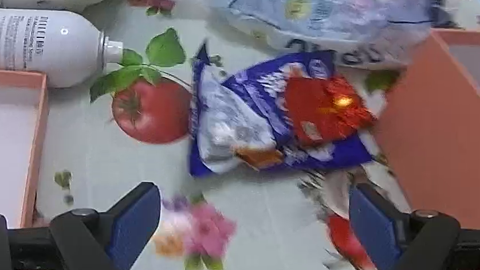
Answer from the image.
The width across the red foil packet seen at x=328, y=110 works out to 6 cm.
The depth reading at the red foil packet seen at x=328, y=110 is 36 cm.
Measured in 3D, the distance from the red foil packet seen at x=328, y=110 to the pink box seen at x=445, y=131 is 10 cm.
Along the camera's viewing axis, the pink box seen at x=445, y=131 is 30 cm out.
